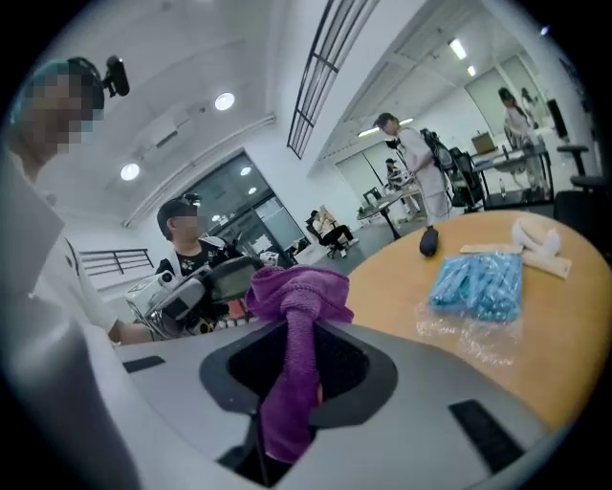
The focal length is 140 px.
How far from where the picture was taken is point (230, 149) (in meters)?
3.92

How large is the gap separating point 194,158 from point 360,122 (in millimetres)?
4906

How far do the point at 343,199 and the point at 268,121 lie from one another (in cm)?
374.2

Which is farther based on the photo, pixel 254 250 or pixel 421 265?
pixel 254 250

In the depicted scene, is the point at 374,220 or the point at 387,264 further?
the point at 374,220

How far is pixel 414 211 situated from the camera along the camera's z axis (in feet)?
9.59

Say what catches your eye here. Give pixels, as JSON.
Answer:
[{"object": "cloth", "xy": [292, 297]}]

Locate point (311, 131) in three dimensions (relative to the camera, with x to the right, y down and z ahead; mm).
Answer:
(223, -2911, 3040)

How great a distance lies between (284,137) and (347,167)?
2.47 meters

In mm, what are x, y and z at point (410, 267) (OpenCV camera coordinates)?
(424, 77, 485)

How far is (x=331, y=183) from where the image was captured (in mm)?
4592

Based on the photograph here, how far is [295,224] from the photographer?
4.69 metres

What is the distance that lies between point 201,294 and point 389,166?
396.5cm

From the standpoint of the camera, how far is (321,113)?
7.264ft

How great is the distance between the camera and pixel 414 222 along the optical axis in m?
2.33

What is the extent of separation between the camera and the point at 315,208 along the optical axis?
177.81 inches

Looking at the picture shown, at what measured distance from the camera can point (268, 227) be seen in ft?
15.01

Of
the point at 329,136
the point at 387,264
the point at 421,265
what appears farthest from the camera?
the point at 329,136
